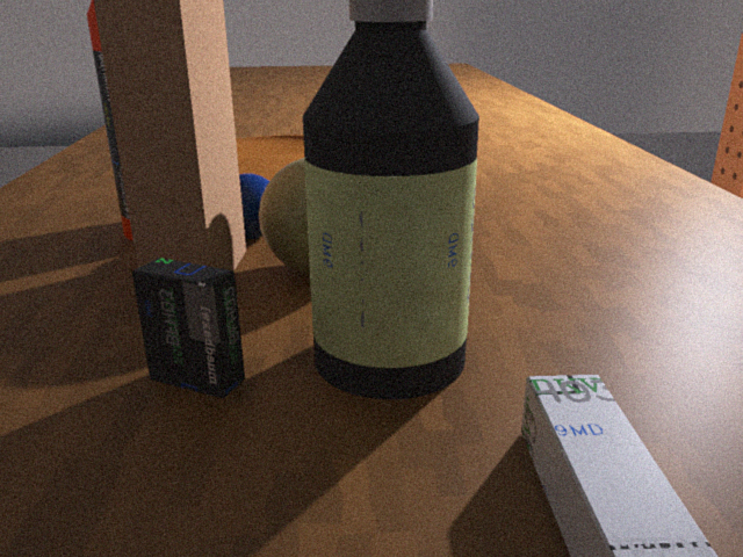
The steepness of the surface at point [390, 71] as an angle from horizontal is 56 deg.
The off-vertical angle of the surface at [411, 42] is 34 deg.
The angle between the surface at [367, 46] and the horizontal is 56 deg.
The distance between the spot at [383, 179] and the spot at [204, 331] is 0.09 m.
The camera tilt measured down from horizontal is 24 deg.
